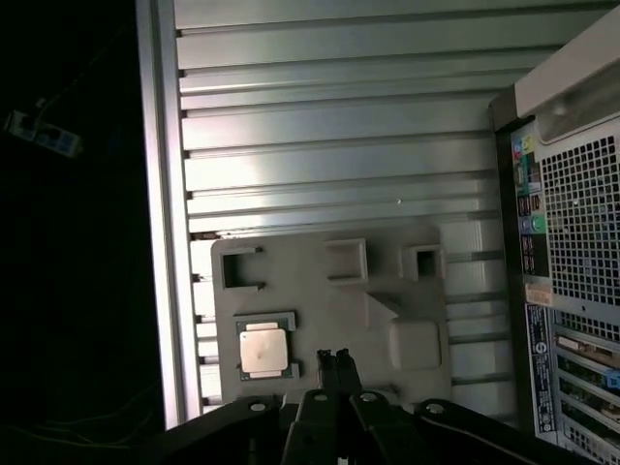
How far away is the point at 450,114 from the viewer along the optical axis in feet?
1.217

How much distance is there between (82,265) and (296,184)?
3.520 feet

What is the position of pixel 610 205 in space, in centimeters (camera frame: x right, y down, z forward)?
(19.7, -2.2, 24.7)

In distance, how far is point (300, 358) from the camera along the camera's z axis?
0.362 meters

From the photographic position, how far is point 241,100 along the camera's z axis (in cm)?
37.2

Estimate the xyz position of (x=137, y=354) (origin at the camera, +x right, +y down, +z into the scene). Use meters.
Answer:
(-0.532, 0.355, 1.186)

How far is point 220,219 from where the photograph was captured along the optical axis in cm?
37.1

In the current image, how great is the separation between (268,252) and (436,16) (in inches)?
11.12

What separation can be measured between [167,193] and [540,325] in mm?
375

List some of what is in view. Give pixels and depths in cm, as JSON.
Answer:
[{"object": "cpu", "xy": [263, 350], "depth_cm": 34.7}, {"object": "case", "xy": [572, 243], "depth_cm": 28.7}]

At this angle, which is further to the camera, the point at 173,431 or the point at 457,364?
the point at 457,364

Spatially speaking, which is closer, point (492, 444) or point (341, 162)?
point (492, 444)

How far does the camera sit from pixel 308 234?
364 mm

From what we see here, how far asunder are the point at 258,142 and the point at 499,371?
0.323 m

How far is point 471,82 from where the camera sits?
37.1cm

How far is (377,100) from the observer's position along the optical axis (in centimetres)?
37.2

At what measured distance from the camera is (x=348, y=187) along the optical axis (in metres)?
0.372

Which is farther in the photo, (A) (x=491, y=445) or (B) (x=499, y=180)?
(B) (x=499, y=180)
